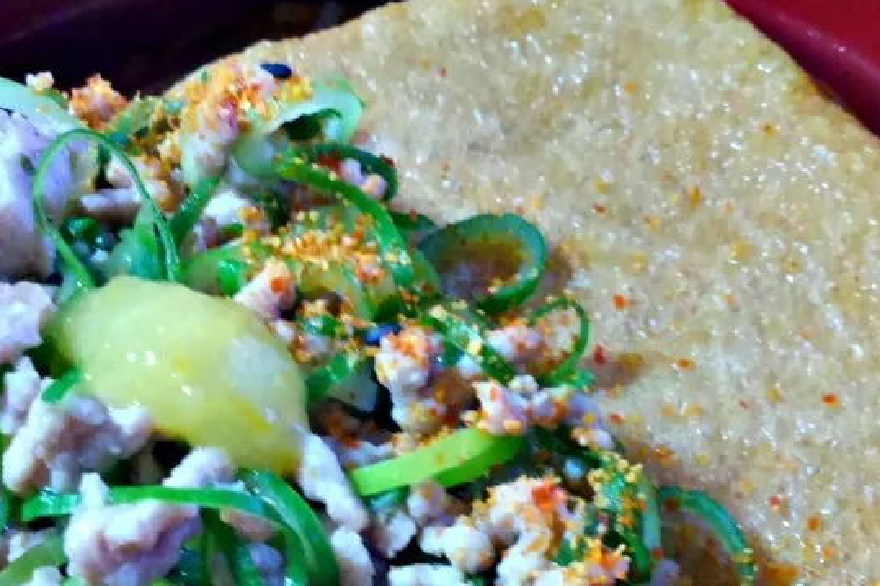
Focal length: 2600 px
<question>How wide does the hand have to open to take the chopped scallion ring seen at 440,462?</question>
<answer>0.004 meters</answer>
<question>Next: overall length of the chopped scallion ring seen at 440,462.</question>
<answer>0.015 meters</answer>
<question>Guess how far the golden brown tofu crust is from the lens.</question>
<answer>0.237 meters</answer>
